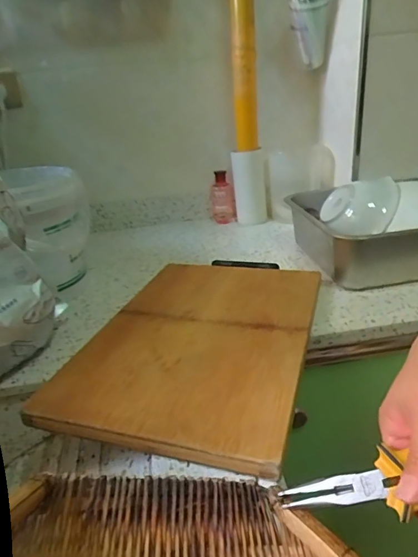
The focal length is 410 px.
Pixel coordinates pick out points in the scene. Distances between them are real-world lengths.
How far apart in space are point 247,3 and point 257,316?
0.652 meters

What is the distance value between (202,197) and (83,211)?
388 millimetres

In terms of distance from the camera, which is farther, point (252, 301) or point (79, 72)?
point (79, 72)

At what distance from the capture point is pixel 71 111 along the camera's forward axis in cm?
97.4

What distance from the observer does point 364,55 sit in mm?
784

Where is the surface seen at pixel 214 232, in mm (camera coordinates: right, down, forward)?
(12, -108, 972)

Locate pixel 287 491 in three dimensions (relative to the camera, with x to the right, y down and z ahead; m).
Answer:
(0.053, 0.144, 0.279)

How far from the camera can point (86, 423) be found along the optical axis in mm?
413

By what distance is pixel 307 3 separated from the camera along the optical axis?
2.677 feet

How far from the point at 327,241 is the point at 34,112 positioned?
2.391 ft

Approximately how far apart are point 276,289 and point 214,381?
231 millimetres

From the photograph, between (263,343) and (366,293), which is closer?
(263,343)

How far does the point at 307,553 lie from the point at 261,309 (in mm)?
351

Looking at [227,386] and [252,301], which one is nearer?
[227,386]

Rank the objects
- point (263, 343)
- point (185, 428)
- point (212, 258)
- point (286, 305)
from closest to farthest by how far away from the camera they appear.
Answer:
point (185, 428) → point (263, 343) → point (286, 305) → point (212, 258)

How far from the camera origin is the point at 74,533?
0.273 metres

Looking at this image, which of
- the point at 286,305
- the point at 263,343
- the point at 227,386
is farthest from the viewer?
the point at 286,305

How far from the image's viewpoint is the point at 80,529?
0.275 meters

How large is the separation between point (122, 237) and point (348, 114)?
22.80 inches

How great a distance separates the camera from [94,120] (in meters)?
1.020

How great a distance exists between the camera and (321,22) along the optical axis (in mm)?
848

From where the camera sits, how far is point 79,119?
1.001 metres

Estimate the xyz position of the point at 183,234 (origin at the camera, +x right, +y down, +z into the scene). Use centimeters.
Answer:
(-6.0, -10.3, 96.2)
